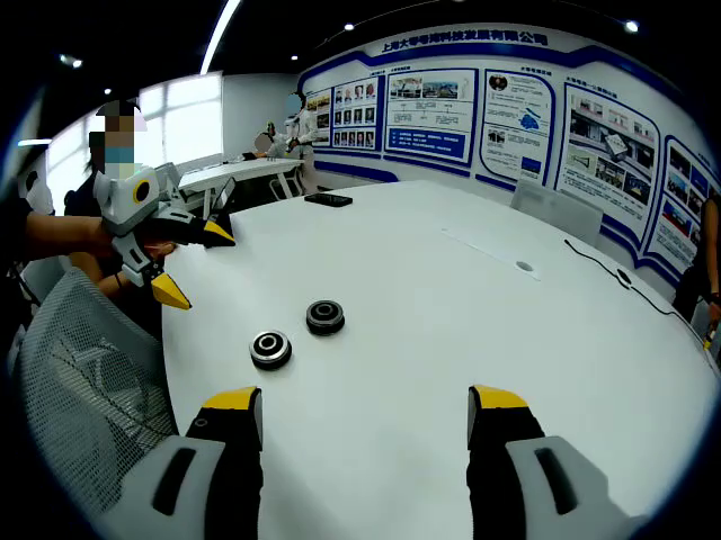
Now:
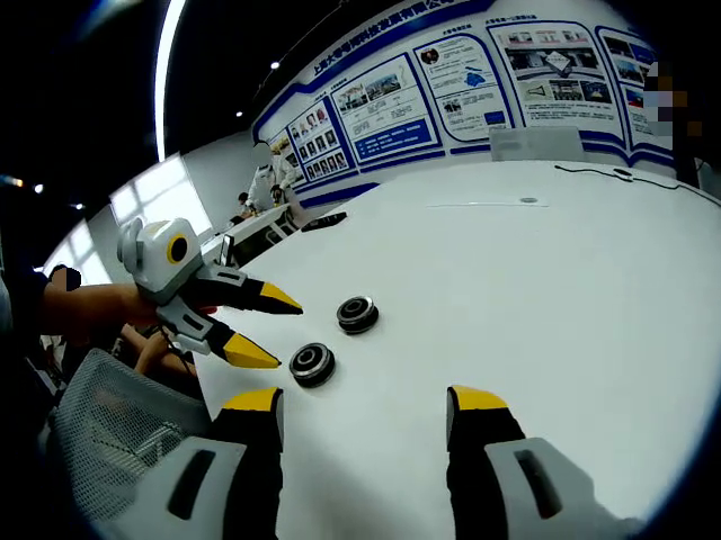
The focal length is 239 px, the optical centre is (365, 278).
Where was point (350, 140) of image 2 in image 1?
[387, 124]
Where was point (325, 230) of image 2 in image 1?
[325, 207]
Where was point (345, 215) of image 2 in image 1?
[350, 201]
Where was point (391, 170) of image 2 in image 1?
[412, 168]
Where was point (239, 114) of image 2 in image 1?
[294, 57]
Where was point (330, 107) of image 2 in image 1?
[382, 87]
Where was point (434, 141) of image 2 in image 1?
[464, 159]
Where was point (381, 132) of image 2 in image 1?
[419, 130]
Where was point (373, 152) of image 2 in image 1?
[403, 145]
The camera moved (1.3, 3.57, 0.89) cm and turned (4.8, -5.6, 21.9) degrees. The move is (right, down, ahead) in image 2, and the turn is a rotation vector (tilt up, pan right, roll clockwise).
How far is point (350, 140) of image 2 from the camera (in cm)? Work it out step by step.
In image 1: (387, 124)
Lens distortion: too large to triangulate
Depth ≈ 254.9 cm
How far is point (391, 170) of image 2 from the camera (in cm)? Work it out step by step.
In image 1: (412, 168)
Lens distortion: too large to triangulate
Depth ≈ 252.5 cm
